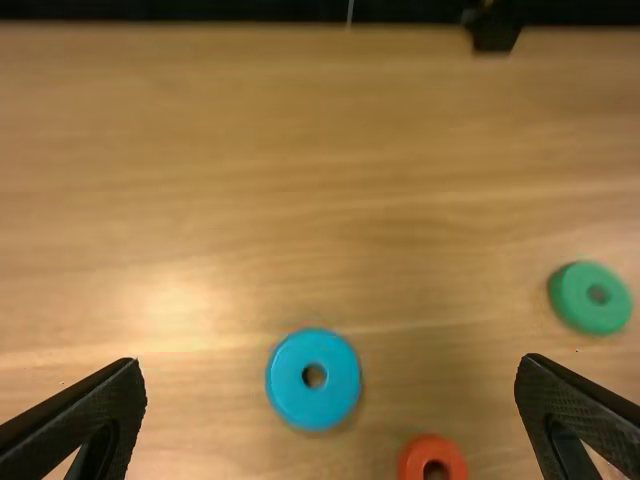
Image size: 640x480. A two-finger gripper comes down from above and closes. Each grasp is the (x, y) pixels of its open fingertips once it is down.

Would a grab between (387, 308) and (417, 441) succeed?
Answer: No

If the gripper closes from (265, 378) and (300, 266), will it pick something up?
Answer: No

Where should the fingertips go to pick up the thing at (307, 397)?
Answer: [[255, 355], [371, 403]]

